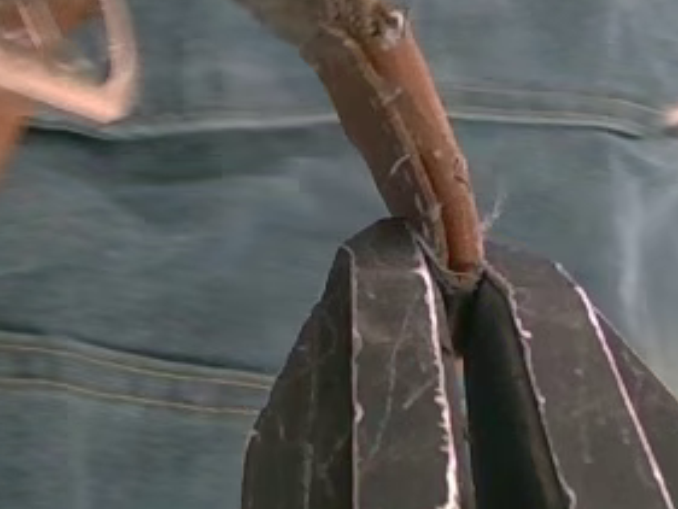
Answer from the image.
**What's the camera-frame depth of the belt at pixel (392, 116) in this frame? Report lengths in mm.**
91 mm.

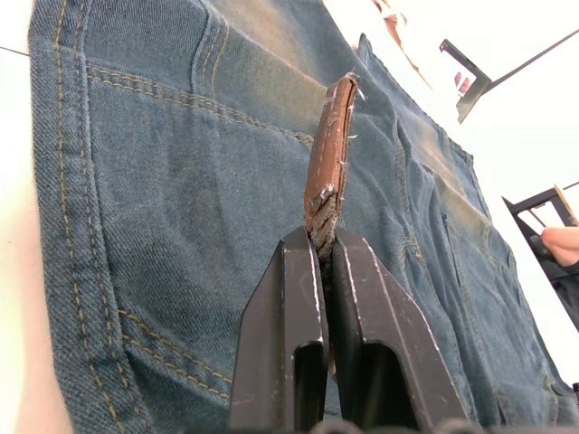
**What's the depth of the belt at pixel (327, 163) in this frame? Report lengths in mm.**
86 mm.

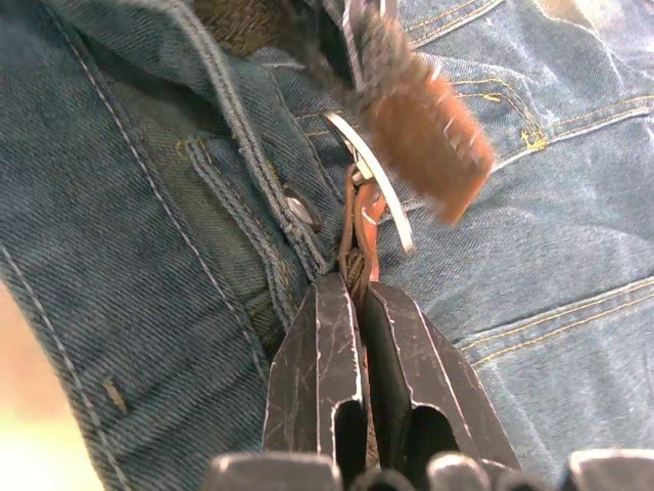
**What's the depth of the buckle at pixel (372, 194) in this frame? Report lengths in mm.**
106 mm.

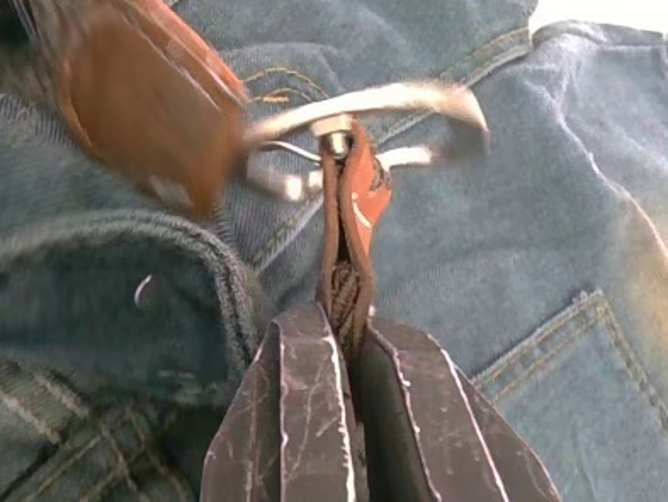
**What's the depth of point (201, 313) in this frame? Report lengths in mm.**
116 mm.

